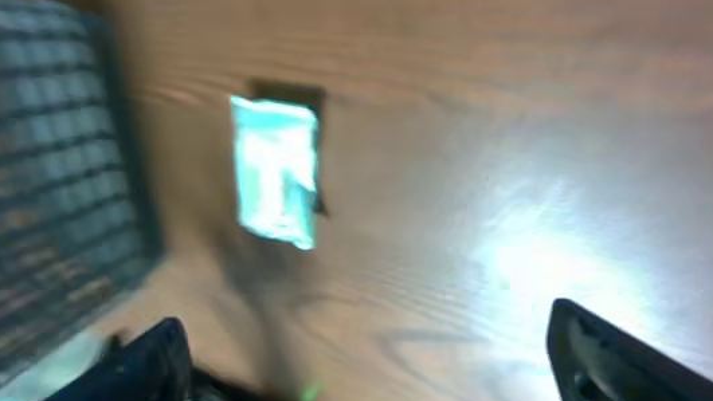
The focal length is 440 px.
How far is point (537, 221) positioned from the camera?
284 millimetres

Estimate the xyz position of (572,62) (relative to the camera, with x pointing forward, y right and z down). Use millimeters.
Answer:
(237, 119, -76)

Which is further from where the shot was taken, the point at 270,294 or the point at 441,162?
the point at 270,294

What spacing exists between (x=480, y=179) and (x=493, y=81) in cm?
6.6

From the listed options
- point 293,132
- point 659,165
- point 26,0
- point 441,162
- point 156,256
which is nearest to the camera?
point 659,165

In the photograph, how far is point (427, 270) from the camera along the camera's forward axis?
34.5cm

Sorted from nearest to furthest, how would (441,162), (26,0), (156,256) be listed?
(441,162)
(26,0)
(156,256)

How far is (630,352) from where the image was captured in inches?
2.72

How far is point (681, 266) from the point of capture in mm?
247

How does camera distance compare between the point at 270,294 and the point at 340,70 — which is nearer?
the point at 340,70

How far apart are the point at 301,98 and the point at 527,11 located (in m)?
0.181

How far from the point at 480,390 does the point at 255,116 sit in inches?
11.46

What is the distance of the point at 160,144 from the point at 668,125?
465mm

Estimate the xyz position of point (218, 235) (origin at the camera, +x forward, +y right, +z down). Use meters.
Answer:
(0.483, -0.153, 0.038)

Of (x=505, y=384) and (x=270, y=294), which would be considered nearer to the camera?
(x=505, y=384)

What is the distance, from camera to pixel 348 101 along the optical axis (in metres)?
0.328

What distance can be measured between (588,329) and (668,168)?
0.669 feet

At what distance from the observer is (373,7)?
0.952 ft

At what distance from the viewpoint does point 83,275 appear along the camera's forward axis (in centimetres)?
45.4

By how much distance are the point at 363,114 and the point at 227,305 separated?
31.7 centimetres

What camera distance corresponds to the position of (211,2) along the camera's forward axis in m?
0.371

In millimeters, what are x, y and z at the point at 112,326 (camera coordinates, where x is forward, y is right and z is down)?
(753, -422, 218)

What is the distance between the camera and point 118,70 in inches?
17.79
